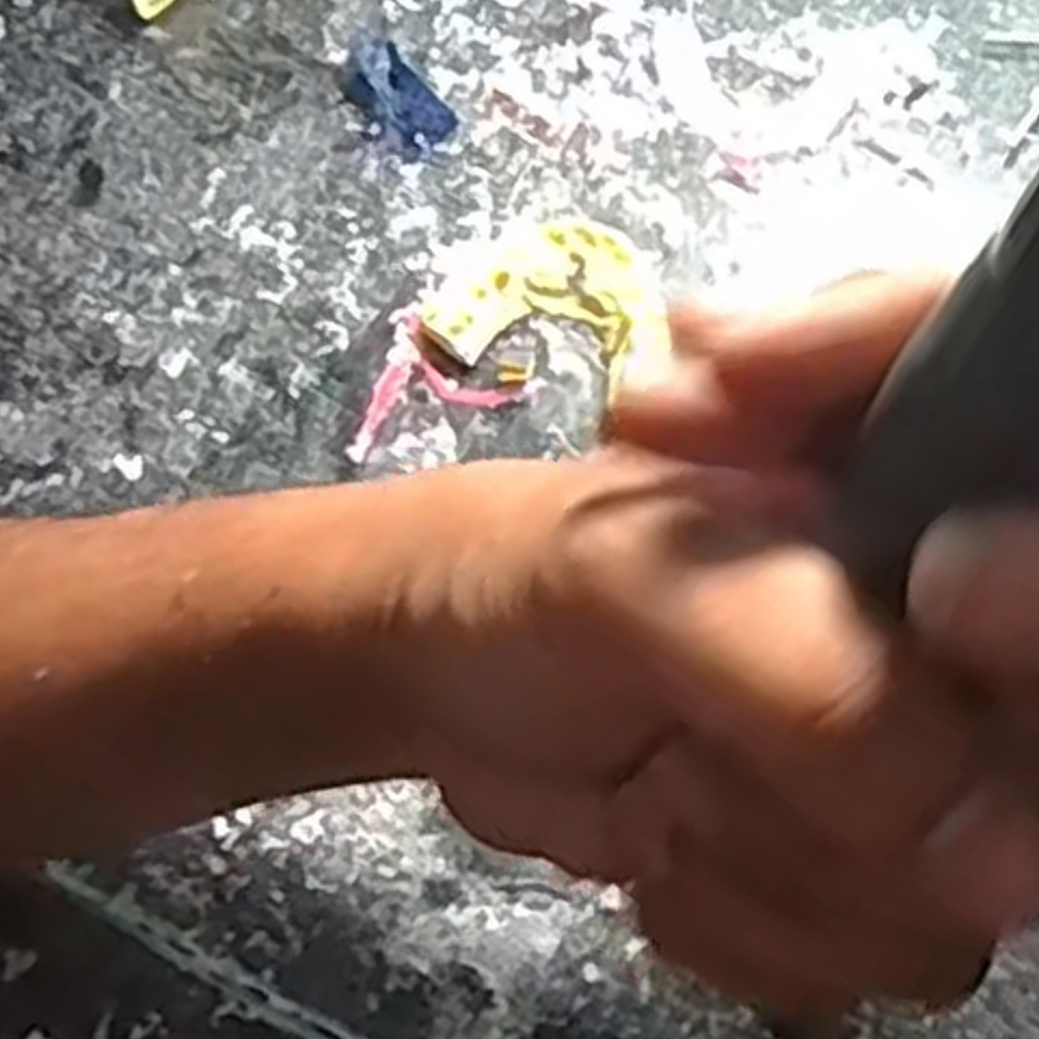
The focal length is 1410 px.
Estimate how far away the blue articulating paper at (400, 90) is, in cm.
39.1
